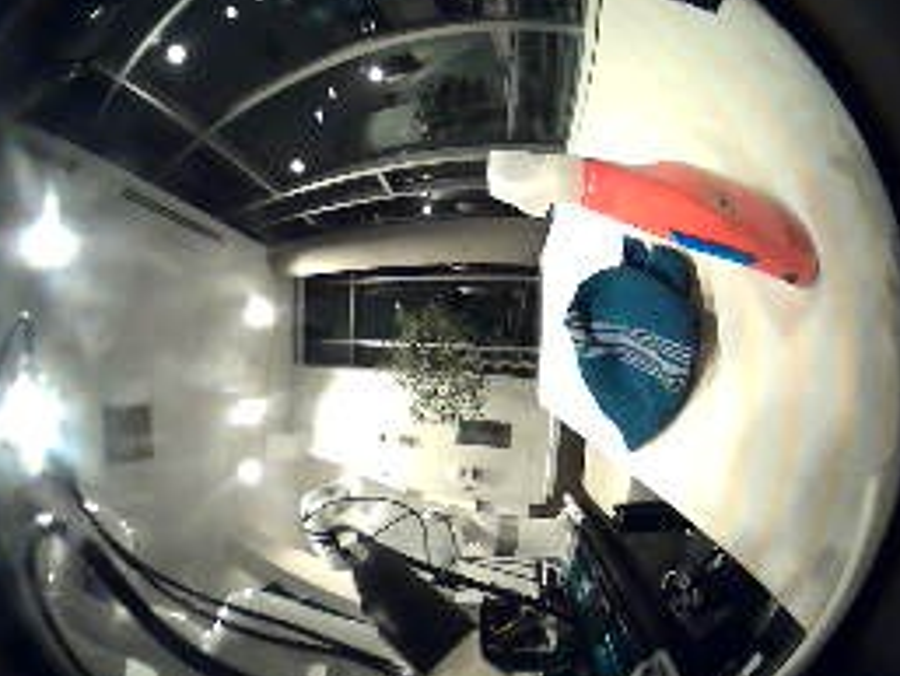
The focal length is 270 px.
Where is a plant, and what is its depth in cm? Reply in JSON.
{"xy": [435, 359], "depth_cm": 261.6}
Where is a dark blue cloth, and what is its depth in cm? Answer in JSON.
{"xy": [635, 313], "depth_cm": 28.0}
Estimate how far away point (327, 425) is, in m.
3.731
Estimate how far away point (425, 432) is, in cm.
338.7
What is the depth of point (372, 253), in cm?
305.8
